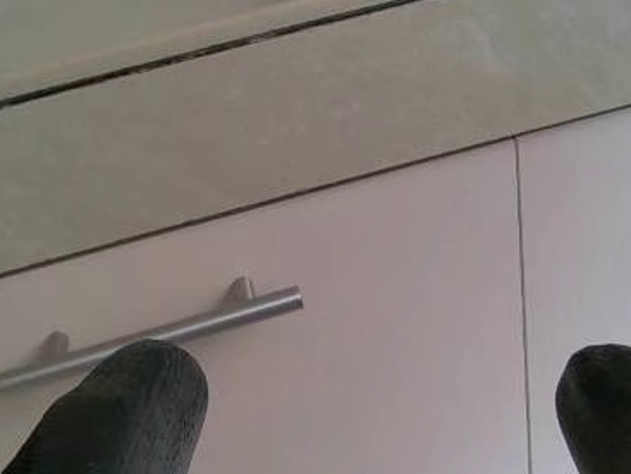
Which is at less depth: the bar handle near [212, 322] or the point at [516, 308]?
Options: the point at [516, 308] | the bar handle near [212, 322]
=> the bar handle near [212, 322]
